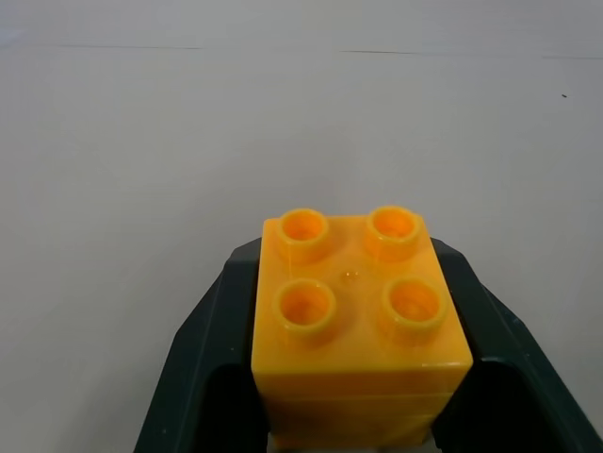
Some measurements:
Q: In this picture, how far from the camera is the spot at x=346, y=251 in inches?
A: About 3 inches.
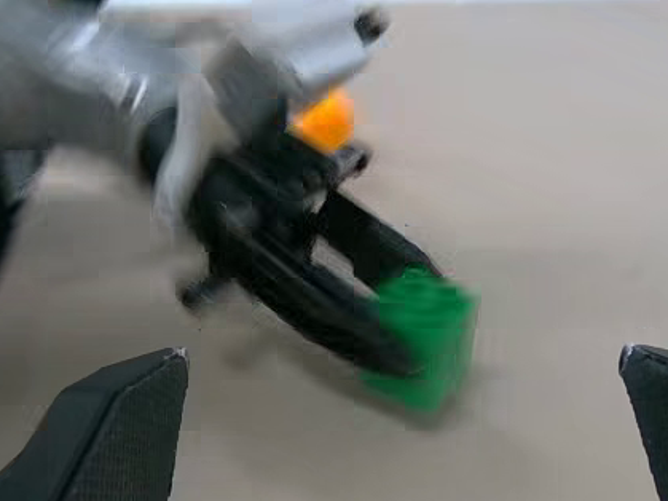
Q: In this picture, how far from the camera is the spot at x=394, y=232 in inches?
A: About 11 inches.
